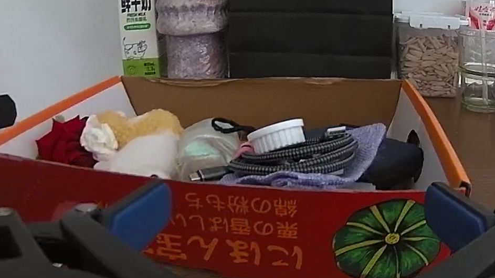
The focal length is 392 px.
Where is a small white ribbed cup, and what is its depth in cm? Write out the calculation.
Pixel: (276, 134)
Edge pixels: (248, 144), (303, 128)
Size in pixels = √((303 − 248)² + (144 − 128)²) = 57 px
Physical size ≈ 4.1 cm
Depth = focal length × physical size / size in pixels = 392 × 4.1 / 57 = 28.2 cm
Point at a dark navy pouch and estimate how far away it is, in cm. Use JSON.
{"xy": [396, 159], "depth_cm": 26.2}
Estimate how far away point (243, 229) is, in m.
0.196
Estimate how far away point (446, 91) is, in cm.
57.8
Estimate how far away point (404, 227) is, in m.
0.186
